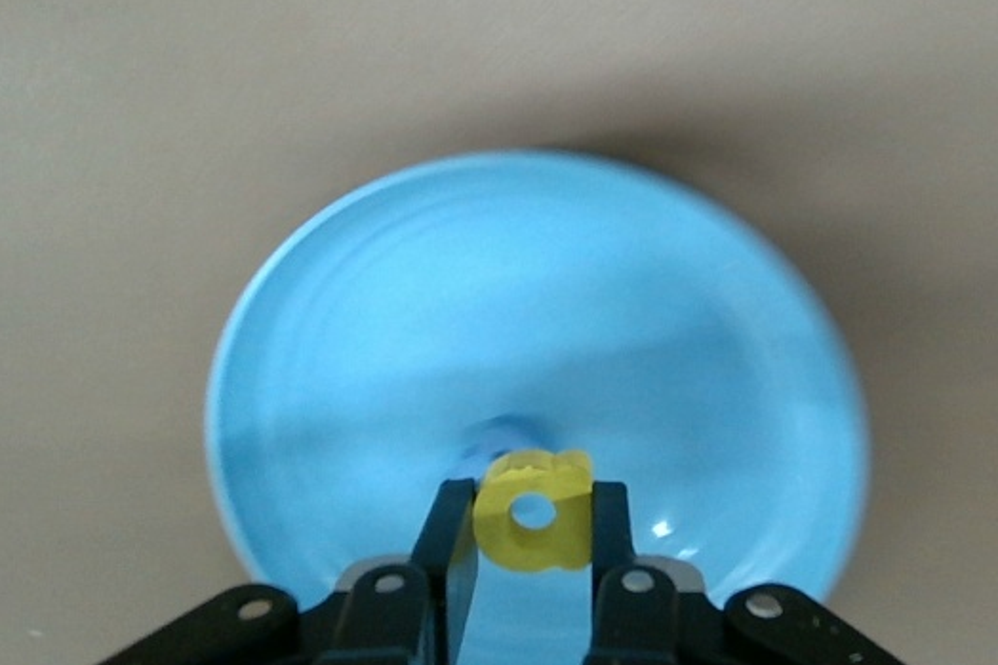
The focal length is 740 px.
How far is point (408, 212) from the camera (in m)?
0.212
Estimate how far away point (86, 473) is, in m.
0.263
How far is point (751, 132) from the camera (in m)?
0.214
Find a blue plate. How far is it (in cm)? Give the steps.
Pixel: (480, 303)
Edge pixels: (211, 380), (851, 374)
Span in the image = √((851 - 211)² + (380 - 374)²) = 640 px
Actual span ≈ 18.7 cm
Distance from the camera = focal length × actual span / span in the image = 740 × 18.7 / 640 = 21.6 cm
